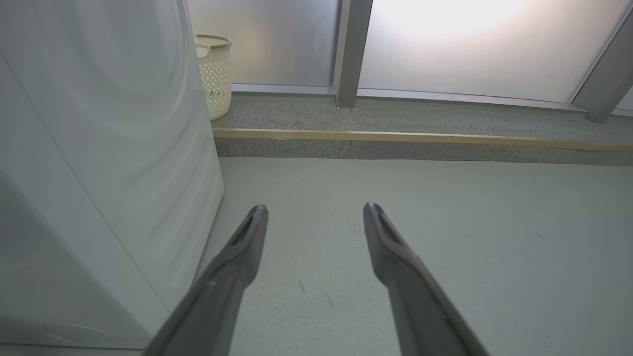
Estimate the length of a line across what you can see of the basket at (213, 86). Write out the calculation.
True size ~ 28.7 cm
Edges: (213, 35), (213, 119)
Size in the image = 119 - 35 = 84 px
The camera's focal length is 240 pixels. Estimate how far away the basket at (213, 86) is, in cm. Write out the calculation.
Depth = focal length * true size / size in the image = 240 * 28.7 / 84 = 82.0 cm
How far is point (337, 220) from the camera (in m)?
0.72
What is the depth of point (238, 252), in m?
0.08
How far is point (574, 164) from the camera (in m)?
1.09
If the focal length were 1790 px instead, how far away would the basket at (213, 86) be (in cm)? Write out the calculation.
Depth = focal length * true size / size in the image = 1790 * 28.7 / 84 = 611.6 cm
